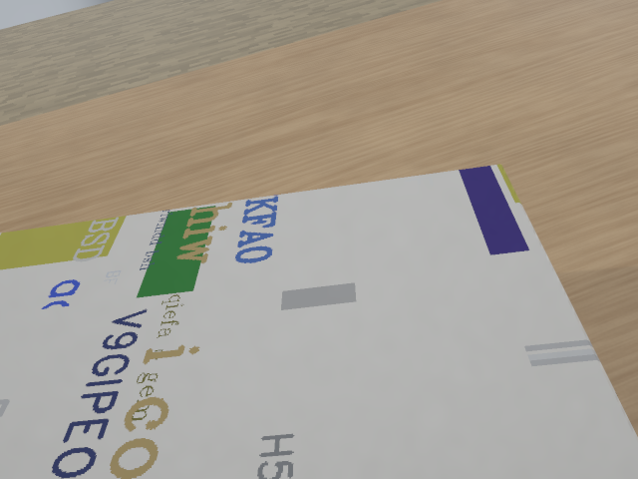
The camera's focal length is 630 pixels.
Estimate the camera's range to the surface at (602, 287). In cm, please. Looks like 21.8 centimeters.
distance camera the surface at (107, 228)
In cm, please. 21.0 centimeters or so.
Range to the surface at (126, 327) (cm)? Its depth is about 16.5 centimeters.
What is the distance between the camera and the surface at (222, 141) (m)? The surface at (222, 141) sits about 0.369 meters away.
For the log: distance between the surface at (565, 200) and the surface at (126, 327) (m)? Best guess: 0.188 meters.
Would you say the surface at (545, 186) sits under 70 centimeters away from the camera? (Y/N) Y.
